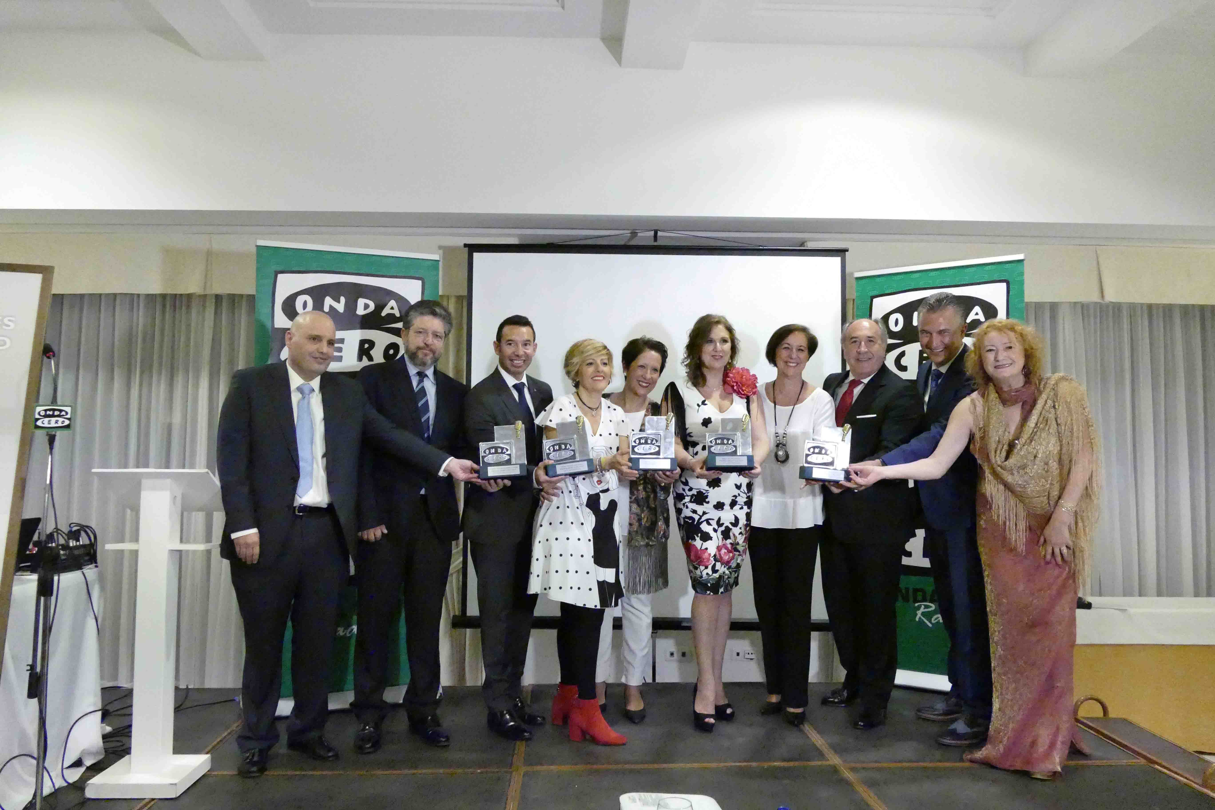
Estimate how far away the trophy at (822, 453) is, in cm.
358.0
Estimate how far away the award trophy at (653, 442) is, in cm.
353.0
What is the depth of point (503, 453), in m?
3.433
